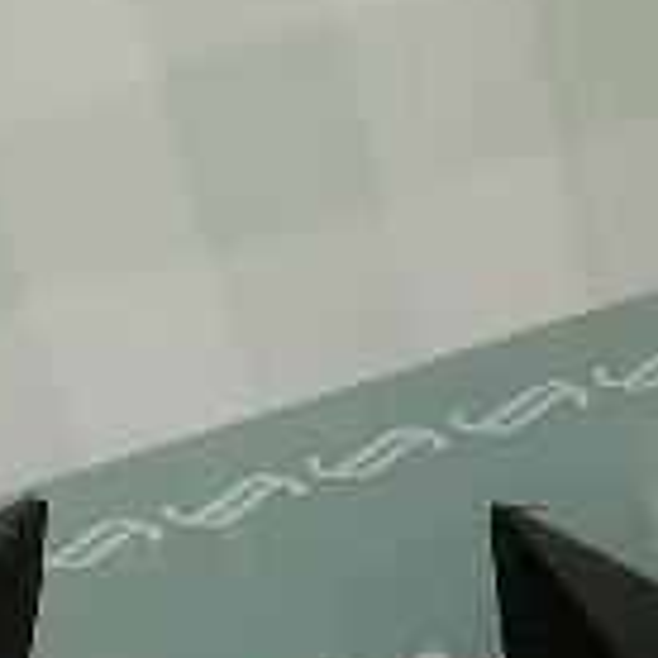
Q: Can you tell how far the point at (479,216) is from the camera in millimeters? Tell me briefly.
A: It's roughly 255 mm from the lens.
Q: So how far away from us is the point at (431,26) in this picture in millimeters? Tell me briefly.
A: I'd say 240 mm.
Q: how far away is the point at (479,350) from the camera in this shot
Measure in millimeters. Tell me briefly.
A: It's roughly 266 mm from the lens.
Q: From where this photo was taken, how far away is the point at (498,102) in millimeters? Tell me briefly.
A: It's roughly 247 mm from the lens.
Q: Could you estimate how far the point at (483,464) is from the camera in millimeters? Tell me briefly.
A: About 275 mm.
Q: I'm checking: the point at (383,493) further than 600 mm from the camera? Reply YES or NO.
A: NO.
